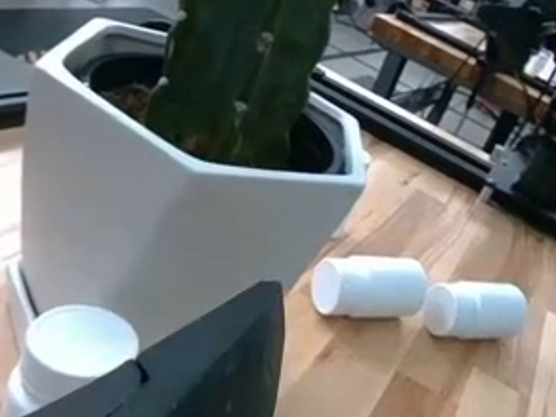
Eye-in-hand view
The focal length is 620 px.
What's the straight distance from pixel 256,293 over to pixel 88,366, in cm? 13.1 centimetres
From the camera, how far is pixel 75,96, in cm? 22.0 centimetres
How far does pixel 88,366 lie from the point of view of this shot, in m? 0.214 metres
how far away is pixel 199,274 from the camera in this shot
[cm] 24.1 centimetres
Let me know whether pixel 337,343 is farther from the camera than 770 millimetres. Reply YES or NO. NO
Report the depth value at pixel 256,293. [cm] 10.2 centimetres
